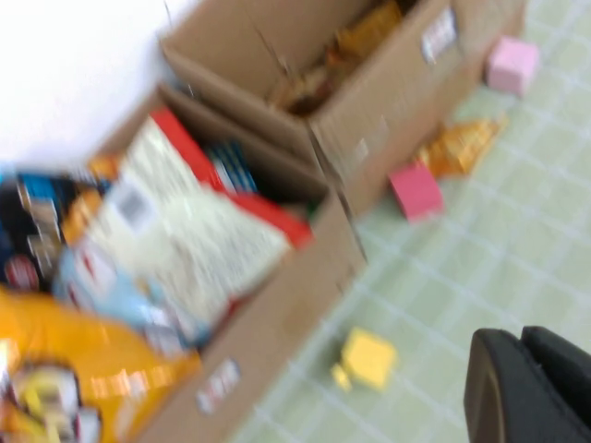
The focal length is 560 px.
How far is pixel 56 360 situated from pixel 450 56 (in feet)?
1.284

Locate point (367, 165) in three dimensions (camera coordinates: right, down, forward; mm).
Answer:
(65, -55, 480)

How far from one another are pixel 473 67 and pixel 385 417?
0.336m

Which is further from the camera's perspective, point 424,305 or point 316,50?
point 316,50

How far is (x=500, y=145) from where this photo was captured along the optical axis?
0.577m

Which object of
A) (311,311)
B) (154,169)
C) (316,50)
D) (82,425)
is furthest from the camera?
(316,50)

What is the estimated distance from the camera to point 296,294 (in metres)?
0.427

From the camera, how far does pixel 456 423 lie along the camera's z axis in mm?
447

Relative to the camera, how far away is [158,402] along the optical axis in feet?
1.185

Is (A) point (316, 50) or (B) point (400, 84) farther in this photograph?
(A) point (316, 50)

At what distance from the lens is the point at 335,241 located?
0.435 meters

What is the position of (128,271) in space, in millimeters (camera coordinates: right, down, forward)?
(-115, 30, 394)

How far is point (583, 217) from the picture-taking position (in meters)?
0.524

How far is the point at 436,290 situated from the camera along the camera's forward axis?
49.9cm

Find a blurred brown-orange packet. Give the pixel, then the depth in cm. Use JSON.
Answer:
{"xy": [364, 41], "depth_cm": 57.7}

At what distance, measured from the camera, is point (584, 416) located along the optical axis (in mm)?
86

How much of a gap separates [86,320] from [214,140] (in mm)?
191
